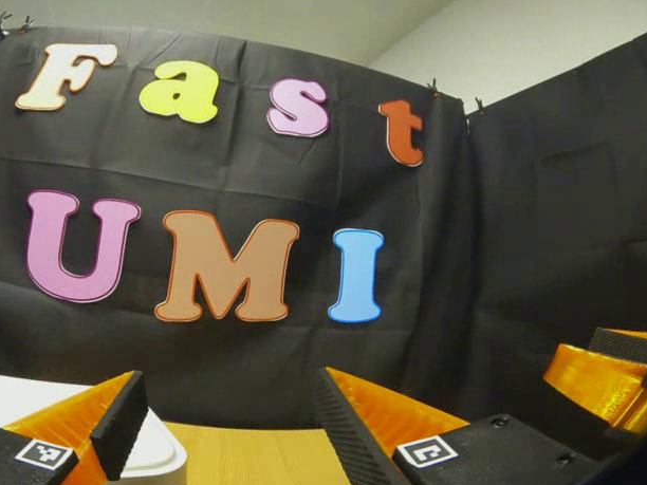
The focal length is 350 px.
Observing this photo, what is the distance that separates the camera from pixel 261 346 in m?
0.754

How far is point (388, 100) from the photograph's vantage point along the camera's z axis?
1044 millimetres

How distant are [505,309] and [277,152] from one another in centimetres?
79.2

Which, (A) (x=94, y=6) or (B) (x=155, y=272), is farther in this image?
(A) (x=94, y=6)

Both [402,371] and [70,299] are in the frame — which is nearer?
[70,299]

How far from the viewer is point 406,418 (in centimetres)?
10.8

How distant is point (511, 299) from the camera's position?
804 millimetres

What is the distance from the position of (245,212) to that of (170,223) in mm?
178

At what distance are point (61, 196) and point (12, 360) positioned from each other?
1.634 ft

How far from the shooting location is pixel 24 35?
54.6 centimetres

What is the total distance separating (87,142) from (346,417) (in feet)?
2.762

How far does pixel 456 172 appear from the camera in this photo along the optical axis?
989 millimetres

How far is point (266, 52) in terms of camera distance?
91.6cm

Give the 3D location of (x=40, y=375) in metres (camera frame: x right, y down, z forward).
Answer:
(-0.631, 0.397, 0.527)

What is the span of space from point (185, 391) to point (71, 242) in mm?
483

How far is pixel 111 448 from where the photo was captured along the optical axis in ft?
0.264

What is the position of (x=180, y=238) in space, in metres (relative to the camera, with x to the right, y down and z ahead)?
(-0.315, -0.007, 0.693)

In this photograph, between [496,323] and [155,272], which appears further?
[496,323]

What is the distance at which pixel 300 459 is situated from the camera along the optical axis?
569mm

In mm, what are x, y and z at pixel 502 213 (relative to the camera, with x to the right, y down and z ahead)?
(534, -77, 881)

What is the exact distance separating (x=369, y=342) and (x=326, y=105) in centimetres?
77.5
